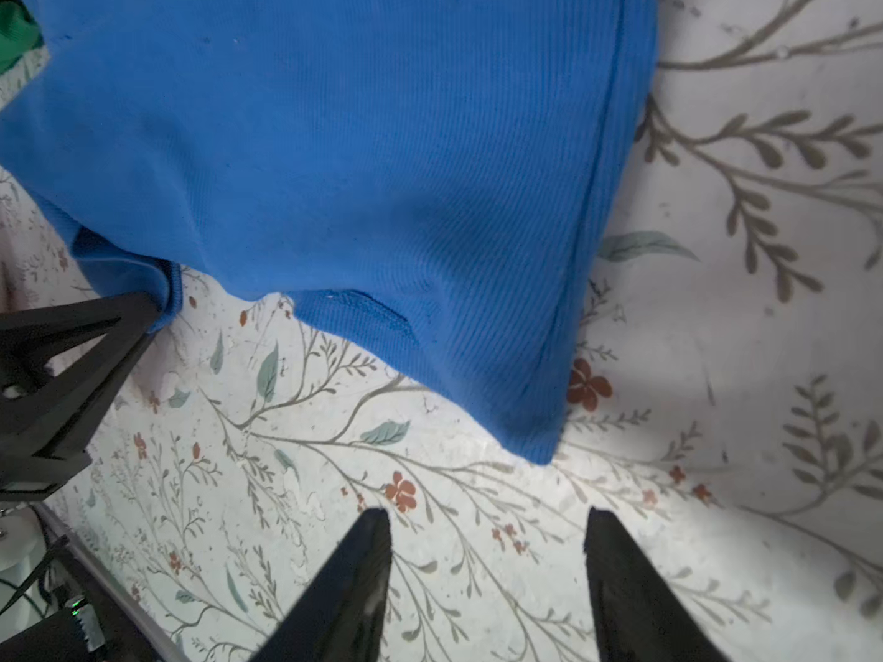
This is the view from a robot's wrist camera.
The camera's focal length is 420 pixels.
Q: Taking x to grow rightward, would the offset dx = x_object - x_centre for the floral table cover at [826, 434] be positive or negative? Answer in JSON.
A: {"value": "positive"}
Q: Because of the floral table cover at [826, 434], which side of the frame is the risky lane, left or right? Answer in JSON.
A: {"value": "right"}
